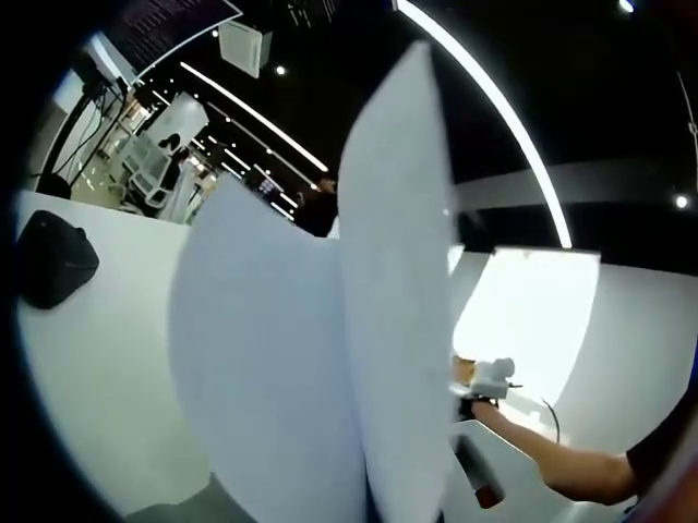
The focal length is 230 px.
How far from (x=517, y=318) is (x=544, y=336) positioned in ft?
1.555

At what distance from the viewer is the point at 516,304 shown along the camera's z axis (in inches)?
99.04

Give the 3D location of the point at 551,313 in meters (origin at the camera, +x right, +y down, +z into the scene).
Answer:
(2.138, 0.597, 2.033)

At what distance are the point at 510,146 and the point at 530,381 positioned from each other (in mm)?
2463

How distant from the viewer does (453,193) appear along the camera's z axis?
295.6cm

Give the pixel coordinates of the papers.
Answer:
(327,361)

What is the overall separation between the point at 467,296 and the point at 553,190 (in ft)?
7.103

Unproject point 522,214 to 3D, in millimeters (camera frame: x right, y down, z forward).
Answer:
(1919, -607, 2371)

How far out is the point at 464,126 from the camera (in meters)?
1.931

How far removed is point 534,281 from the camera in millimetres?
2450

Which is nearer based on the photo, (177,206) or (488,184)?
(177,206)

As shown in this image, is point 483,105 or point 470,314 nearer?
point 483,105

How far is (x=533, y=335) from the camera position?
2081 mm

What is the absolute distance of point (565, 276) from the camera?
2.087m

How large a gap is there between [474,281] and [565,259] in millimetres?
1478

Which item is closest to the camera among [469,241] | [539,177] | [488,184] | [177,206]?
[177,206]

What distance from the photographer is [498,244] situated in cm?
321.8

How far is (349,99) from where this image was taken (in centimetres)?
246.4
